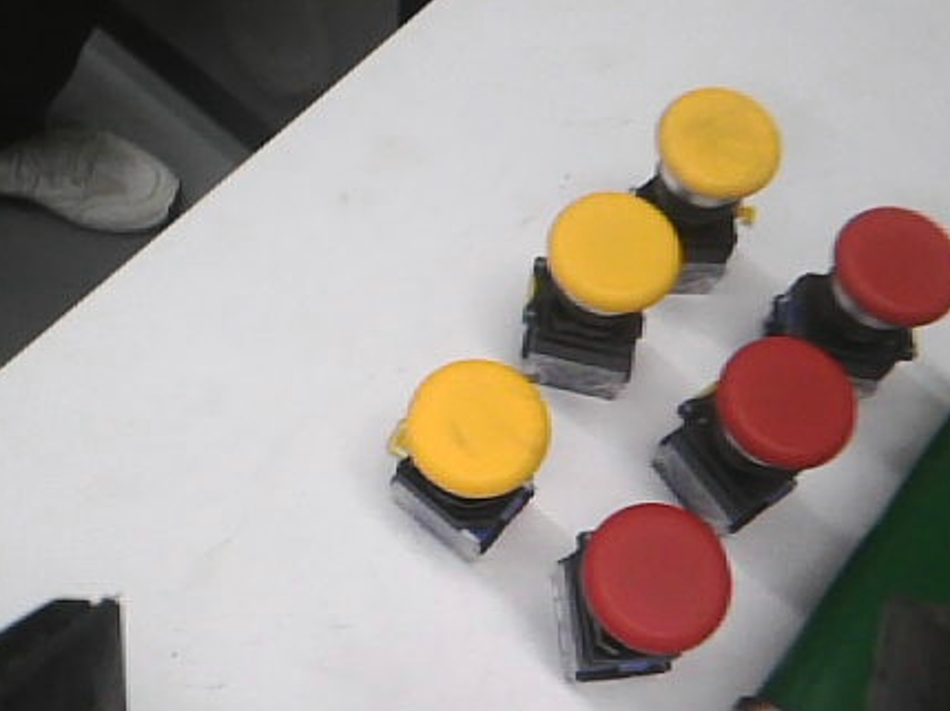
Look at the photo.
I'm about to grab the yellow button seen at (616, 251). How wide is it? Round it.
around 4 cm
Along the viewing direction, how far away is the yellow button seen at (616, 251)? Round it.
around 31 cm
